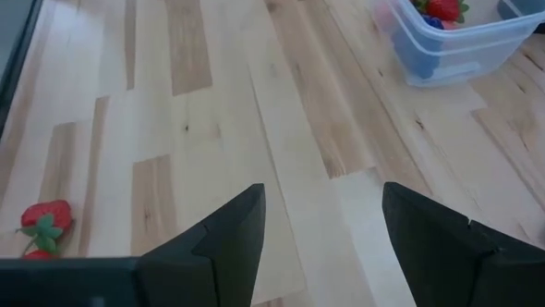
gripper-frame vertical shift to the red strawberry at (58, 208): 8.2 cm down
forward fingertip travel left to the red strawberry at (58, 208): 11.7 cm
the red strawberry at (58, 208) lateral side vs the fingertips: left
